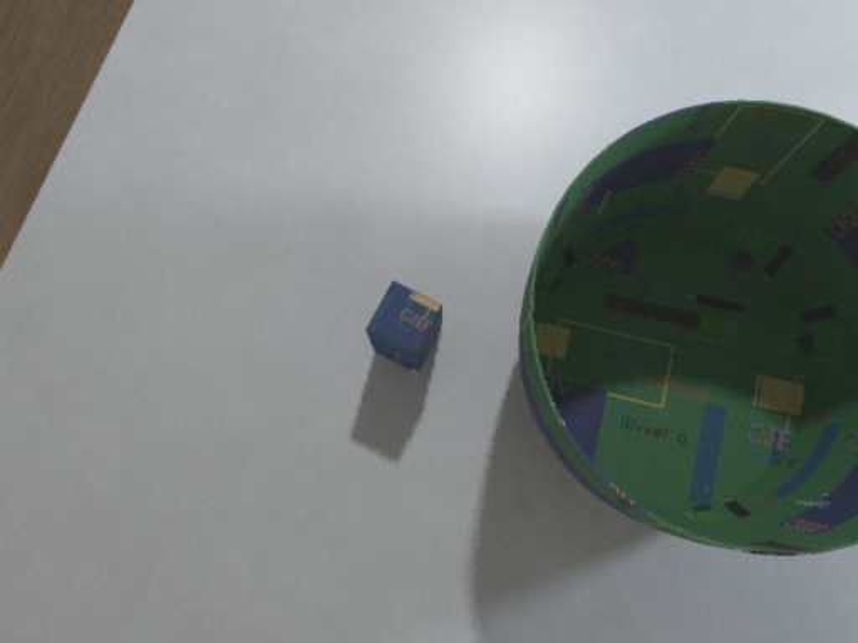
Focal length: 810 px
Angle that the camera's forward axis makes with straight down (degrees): 12
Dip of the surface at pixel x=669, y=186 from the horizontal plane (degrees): 83
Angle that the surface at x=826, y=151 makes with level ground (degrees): 89
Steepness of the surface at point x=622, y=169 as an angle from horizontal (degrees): 87
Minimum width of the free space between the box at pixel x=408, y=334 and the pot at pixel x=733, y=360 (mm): 53
